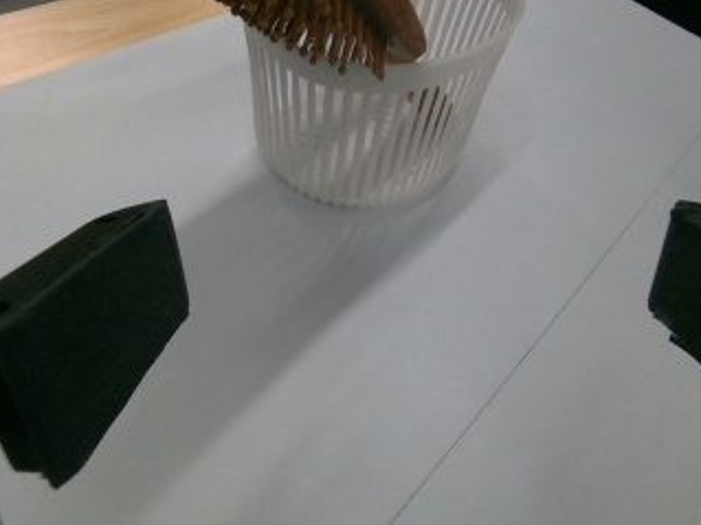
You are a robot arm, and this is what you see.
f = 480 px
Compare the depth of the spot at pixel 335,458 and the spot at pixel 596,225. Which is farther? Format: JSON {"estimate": "spot at pixel 596,225"}
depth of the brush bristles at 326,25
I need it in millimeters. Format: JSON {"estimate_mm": 155}
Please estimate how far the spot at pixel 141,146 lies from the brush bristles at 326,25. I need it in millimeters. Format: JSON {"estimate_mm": 153}
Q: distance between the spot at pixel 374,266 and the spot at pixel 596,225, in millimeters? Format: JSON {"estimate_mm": 142}
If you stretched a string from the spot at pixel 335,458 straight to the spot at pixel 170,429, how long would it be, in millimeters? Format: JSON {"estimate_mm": 64}
